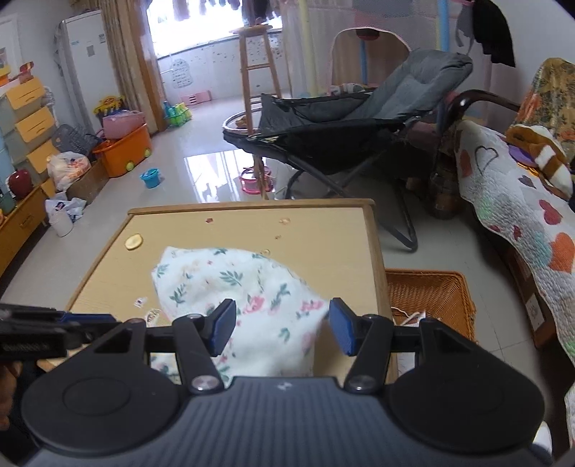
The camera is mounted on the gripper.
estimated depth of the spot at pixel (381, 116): 913mm
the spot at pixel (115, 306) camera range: 329mm
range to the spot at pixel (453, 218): 1043mm
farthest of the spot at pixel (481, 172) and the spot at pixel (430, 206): the spot at pixel (430, 206)
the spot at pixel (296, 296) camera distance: 229mm
